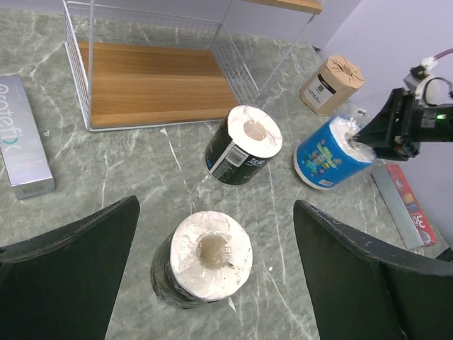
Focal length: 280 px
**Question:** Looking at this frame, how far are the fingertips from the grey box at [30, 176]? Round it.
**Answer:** 29 cm

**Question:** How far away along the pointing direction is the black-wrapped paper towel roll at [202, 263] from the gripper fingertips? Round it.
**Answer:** 3 cm

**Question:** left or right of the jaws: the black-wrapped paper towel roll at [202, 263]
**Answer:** left

